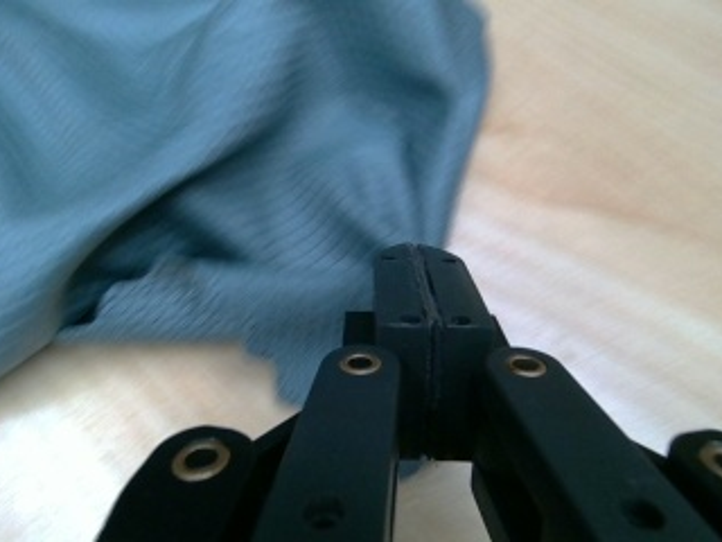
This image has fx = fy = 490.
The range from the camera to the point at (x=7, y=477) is ninety-eight millimetres.
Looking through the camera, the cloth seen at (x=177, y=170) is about one hundred millimetres away.
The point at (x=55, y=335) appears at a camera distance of ninety-six millimetres.
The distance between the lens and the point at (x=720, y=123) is one hundred fifty-one millimetres.
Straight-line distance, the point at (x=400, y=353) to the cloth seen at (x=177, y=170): fifty-nine millimetres.
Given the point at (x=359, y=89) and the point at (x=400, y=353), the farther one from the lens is the point at (x=359, y=89).
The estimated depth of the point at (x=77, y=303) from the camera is ninety-four millimetres.
